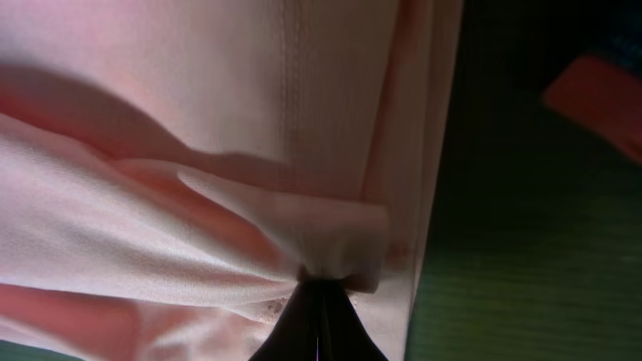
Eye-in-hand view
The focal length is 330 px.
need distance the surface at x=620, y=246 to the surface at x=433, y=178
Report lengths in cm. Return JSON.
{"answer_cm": 4.9}
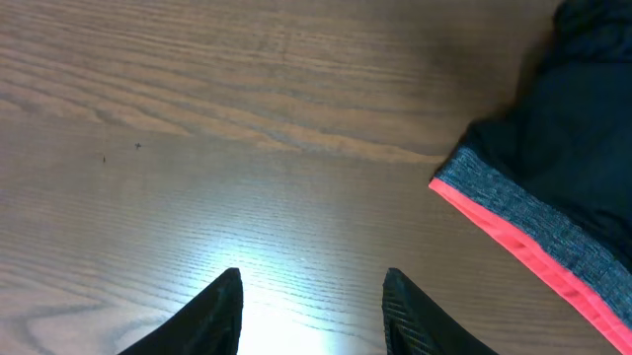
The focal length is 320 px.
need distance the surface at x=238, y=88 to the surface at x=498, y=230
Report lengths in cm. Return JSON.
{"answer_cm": 27.3}
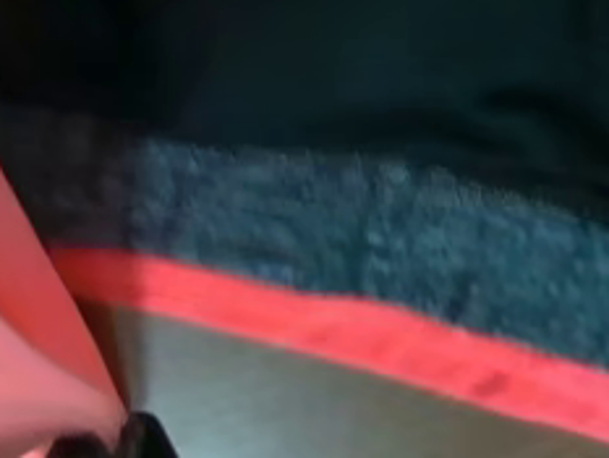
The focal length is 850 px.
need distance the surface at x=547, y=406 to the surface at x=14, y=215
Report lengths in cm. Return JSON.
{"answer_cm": 15.2}
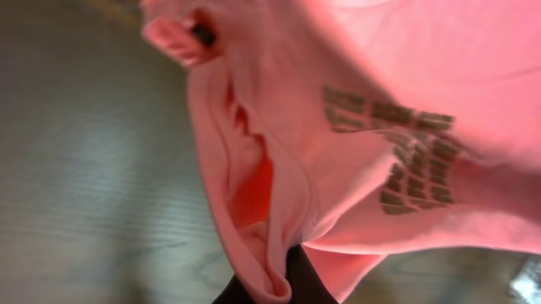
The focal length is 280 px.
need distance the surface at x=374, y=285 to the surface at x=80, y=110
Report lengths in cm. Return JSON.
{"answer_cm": 43.3}
